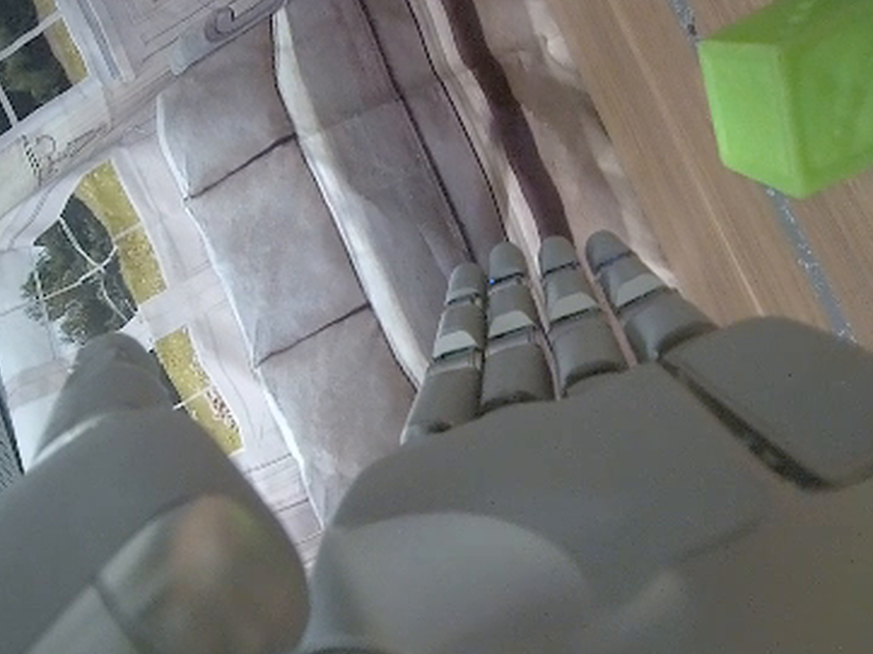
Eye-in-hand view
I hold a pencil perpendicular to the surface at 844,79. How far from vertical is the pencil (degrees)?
89
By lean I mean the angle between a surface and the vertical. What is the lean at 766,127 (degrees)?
86
